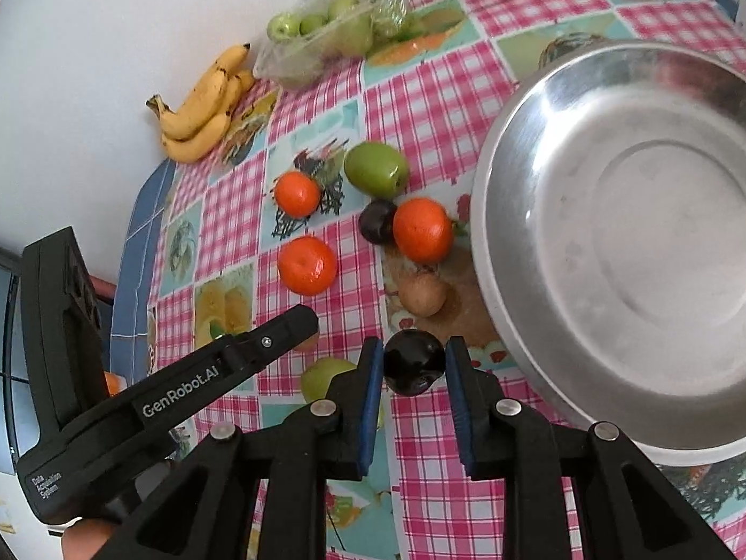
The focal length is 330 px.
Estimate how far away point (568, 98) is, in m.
0.166
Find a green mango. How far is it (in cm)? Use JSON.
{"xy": [374, 168], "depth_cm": 19.9}
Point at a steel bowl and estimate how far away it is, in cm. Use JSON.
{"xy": [656, 250], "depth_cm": 14.0}
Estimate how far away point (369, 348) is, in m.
0.112
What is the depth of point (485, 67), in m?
0.221
